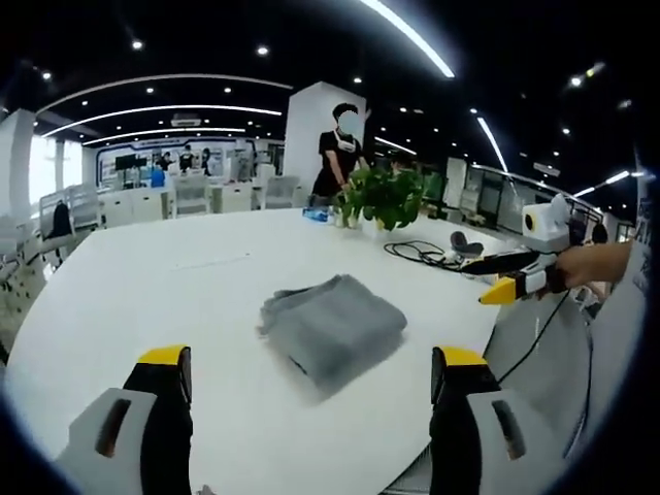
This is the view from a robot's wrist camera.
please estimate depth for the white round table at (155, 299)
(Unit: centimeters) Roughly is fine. around 34 centimeters
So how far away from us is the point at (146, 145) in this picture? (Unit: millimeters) around 4240 millimeters
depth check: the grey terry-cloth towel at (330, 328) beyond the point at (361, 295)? no
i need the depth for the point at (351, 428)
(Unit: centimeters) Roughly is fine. around 18 centimeters
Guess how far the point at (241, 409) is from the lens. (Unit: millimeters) around 186 millimeters
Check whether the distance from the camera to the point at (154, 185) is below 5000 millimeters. yes
